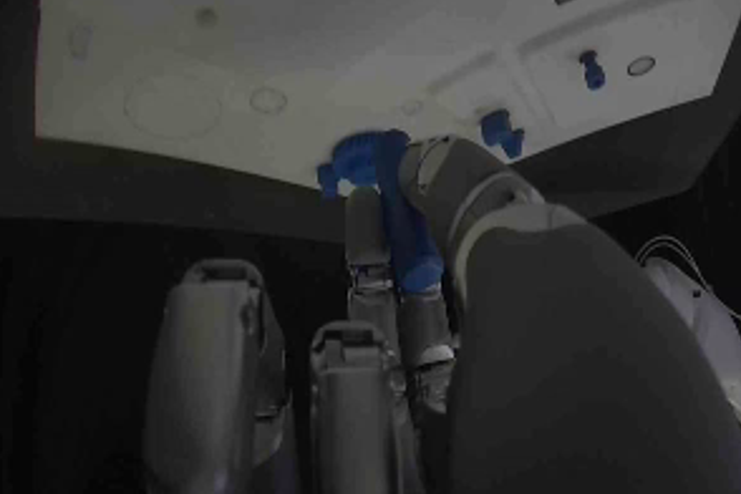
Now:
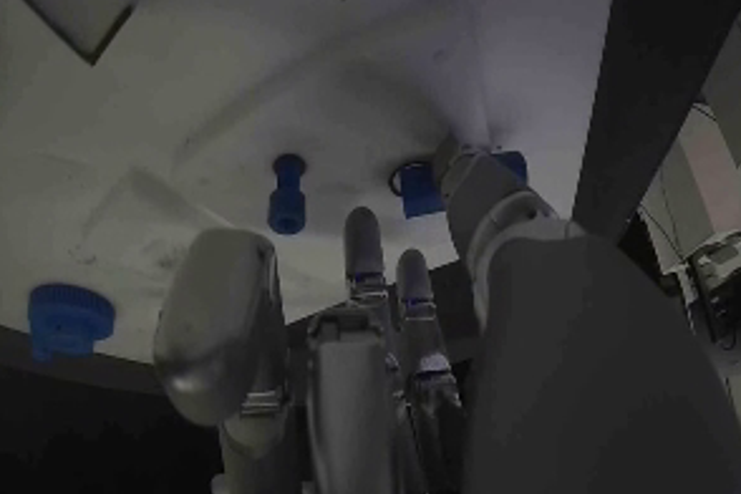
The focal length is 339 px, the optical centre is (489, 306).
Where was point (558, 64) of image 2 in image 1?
[720, 11]
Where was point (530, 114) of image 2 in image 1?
[702, 34]
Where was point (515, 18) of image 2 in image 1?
out of view
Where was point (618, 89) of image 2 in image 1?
out of view
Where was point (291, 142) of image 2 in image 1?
[594, 43]
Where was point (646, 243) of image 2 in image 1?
out of view
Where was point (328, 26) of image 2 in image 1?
out of view
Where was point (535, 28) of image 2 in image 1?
out of view
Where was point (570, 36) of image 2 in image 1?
[728, 0]
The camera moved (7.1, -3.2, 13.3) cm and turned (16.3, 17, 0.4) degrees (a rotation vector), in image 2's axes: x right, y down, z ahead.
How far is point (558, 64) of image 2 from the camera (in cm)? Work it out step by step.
In image 1: (720, 11)
Lens distortion: too large to triangulate
Depth by eye: about 11.4 cm
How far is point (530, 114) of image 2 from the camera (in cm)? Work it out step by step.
In image 1: (702, 34)
Lens distortion: too large to triangulate
Depth by eye: about 13.4 cm
